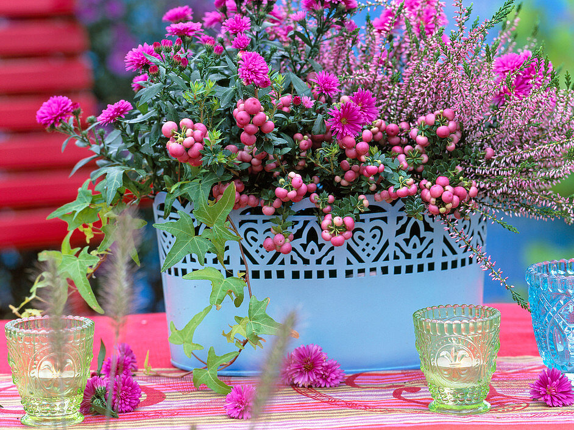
In the real scene, the spot at (504, 174) and the green glass votive holder at pixel (458, 354) are separated by 13.7 cm, point to point.
The distance from the spot at (309, 158) to the spot at (452, 95) is 11.3 cm.
The z-distance from the camera to the green glass votive holder at pixel (458, 354) is 70.5 cm.
The spot at (452, 95) has a depth from the camera of 78.4 cm.
Judging by eye, the spot at (409, 190) is 74.5 cm from the camera.
